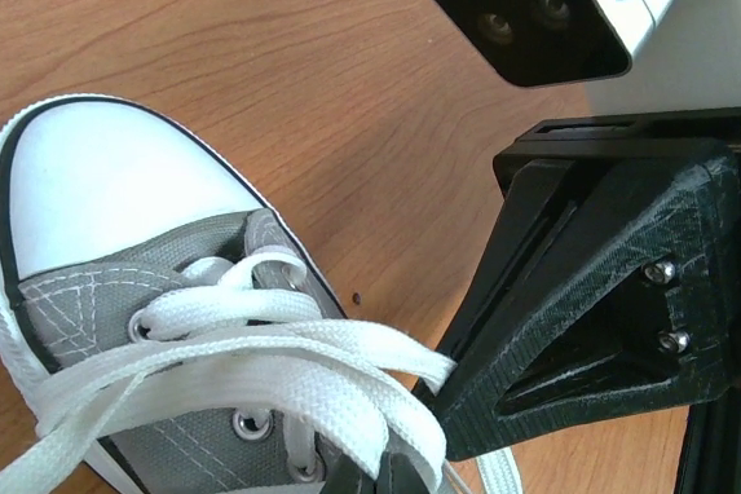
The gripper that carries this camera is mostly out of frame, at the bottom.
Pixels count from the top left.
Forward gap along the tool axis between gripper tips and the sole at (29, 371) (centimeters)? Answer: About 2.6 centimeters
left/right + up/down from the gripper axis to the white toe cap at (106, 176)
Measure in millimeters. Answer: Left: 69 millimeters / up: 47 millimeters
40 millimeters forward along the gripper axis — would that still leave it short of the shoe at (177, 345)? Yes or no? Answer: No
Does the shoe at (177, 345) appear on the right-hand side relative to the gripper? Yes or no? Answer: No
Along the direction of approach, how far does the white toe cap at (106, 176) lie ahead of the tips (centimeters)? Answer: About 5.7 centimeters
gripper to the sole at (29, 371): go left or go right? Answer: Left
